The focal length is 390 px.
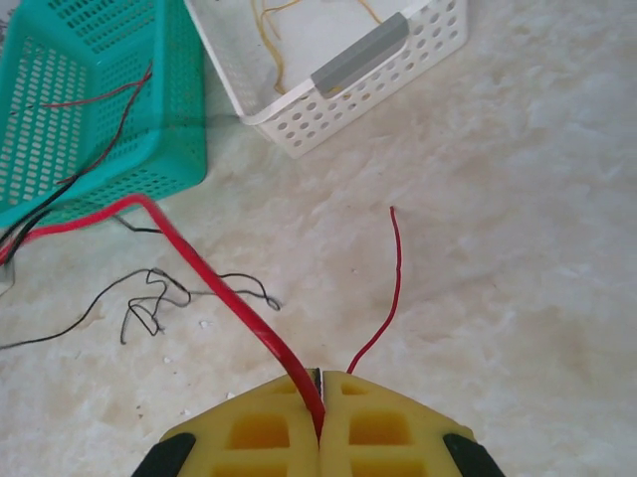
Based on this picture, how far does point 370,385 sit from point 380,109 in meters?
0.323

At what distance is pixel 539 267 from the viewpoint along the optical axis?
0.270 metres

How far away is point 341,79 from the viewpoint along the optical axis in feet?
0.981

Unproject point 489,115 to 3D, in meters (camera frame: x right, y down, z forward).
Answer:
(0.140, -0.104, 0.319)

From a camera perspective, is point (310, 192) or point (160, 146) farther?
point (310, 192)

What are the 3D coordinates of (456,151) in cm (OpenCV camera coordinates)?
(11.3, -7.5, 32.0)

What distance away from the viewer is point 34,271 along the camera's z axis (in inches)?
19.57

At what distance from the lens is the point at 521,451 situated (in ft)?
0.794

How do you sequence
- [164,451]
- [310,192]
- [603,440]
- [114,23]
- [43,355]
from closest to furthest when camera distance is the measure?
[164,451] → [603,440] → [310,192] → [43,355] → [114,23]

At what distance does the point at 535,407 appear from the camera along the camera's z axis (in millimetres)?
246

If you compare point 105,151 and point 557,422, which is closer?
point 557,422

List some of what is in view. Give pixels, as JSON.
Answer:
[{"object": "red cable", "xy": [210, 278]}]

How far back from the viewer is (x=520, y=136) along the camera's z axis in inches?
11.95

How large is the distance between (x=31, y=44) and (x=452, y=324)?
2.026 ft

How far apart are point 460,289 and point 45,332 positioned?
1.509 feet

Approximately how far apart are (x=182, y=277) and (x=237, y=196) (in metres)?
0.099

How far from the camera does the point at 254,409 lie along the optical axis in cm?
7.2

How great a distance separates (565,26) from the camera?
316mm
